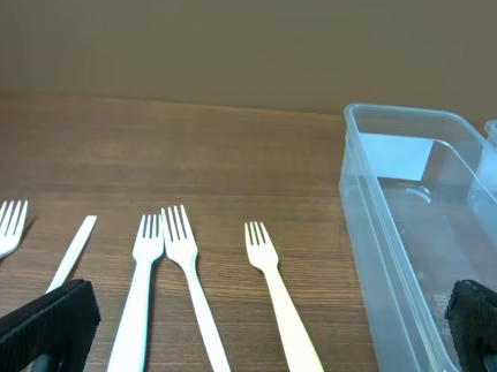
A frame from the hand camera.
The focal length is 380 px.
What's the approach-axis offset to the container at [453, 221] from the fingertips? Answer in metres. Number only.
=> 0.268
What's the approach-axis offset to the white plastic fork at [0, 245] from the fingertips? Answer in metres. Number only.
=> 0.187
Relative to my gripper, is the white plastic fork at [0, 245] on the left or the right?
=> left
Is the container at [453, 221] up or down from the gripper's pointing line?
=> down
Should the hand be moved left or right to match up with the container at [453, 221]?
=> right
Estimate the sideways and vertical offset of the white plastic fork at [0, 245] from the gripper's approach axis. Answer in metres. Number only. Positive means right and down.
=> -0.239, 0.132
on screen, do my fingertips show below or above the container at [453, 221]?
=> below
